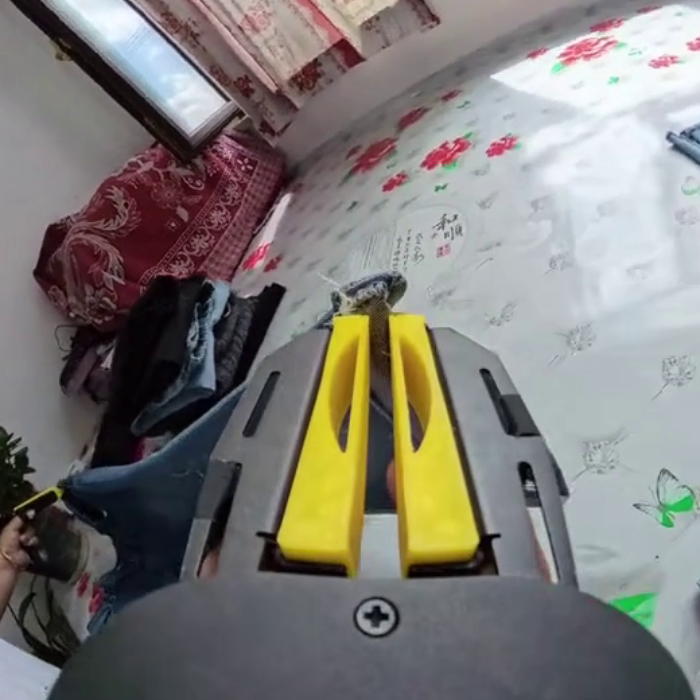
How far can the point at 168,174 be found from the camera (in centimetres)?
139.4

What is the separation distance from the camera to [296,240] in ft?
4.028

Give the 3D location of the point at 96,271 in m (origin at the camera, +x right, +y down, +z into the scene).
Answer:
(-0.879, -0.258, 1.119)

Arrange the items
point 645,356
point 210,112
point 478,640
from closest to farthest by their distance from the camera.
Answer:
1. point 478,640
2. point 645,356
3. point 210,112

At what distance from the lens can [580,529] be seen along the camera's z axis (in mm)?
303

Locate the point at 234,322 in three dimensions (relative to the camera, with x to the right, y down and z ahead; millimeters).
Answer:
(-265, -62, 845)

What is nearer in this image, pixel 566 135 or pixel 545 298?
pixel 545 298

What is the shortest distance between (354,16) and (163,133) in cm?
92.3

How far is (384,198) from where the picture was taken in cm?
99.4

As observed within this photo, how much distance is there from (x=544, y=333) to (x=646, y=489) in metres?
0.239

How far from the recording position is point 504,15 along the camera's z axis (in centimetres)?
104.5

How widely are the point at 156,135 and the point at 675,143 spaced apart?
1.704 metres

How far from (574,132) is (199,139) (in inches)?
58.22

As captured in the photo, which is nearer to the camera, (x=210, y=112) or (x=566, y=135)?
(x=566, y=135)

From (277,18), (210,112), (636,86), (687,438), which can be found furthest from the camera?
(210,112)

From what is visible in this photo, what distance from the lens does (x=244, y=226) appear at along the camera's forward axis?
61.14 inches

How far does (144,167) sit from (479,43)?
58.76 inches

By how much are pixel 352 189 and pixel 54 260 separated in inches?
49.24

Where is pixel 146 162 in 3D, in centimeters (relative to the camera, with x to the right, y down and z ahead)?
(-88.2, -78.6, 135.8)

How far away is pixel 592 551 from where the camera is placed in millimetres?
283

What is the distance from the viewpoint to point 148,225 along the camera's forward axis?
1290 mm

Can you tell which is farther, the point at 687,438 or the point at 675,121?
the point at 675,121

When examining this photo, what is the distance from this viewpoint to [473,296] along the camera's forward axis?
577mm
